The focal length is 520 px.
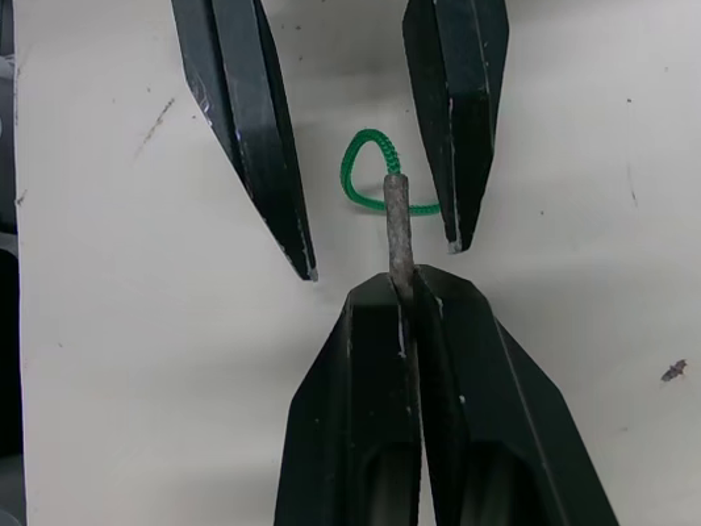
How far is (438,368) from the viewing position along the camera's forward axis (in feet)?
0.238

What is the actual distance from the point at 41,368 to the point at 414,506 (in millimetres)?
112

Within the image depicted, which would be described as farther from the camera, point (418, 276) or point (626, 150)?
point (626, 150)

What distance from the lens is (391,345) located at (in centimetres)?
7.1

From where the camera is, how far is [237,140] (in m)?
0.094

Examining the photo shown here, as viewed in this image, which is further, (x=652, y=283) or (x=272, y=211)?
(x=652, y=283)

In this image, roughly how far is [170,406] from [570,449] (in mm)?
99

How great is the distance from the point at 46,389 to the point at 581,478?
5.02 inches

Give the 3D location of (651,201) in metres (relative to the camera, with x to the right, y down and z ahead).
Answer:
(0.081, -0.016, 0.136)

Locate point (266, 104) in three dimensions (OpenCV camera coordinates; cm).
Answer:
(-1.5, -2.8, 9.1)

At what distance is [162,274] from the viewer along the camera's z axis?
0.137 meters

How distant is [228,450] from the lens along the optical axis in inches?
4.97

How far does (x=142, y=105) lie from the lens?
149mm

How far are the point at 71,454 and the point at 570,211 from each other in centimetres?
14.2

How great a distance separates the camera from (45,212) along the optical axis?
14.3cm

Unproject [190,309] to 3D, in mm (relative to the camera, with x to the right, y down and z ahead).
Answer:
(-42, 12, 135)

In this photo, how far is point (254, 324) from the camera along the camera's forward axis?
0.133m

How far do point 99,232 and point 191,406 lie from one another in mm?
54

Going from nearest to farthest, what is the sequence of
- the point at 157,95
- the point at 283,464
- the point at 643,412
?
the point at 283,464, the point at 643,412, the point at 157,95

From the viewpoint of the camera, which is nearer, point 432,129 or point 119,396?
point 432,129

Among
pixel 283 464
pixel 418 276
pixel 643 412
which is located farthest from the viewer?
pixel 643 412

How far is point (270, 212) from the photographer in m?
0.098

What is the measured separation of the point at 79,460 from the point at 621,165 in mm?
161
